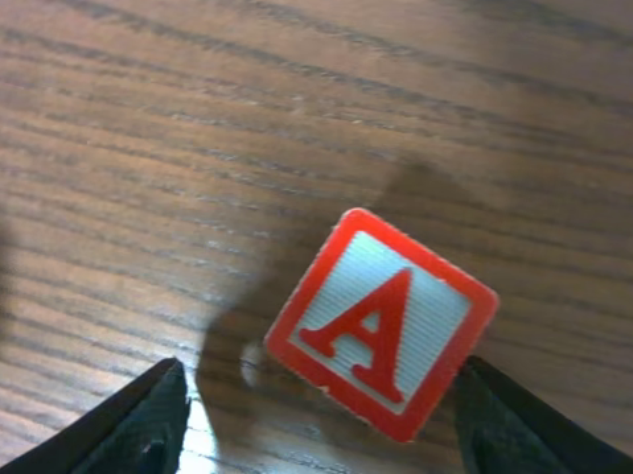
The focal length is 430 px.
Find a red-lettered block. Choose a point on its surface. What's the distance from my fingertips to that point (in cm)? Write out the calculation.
Where the fingertips would meet: pixel (315, 391), depth ~ 9.5 cm
Red-lettered block: pixel (386, 316), depth ~ 7.2 cm
Forward = object depth - fingertip depth = 7.2 - 9.5 = -2.3 cm
Right of the fingertips ~ 1.2 cm
Down from the fingertips ~ -2.1 cm
Total distance = sqrt(forward**2 + right**2 + down**2) = sqrt((-2.3)**2 + 1.2**2 + (-2.1)**2) = 3.3 cm
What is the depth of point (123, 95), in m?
0.113
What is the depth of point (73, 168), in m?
0.113
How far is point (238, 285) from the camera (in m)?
0.106
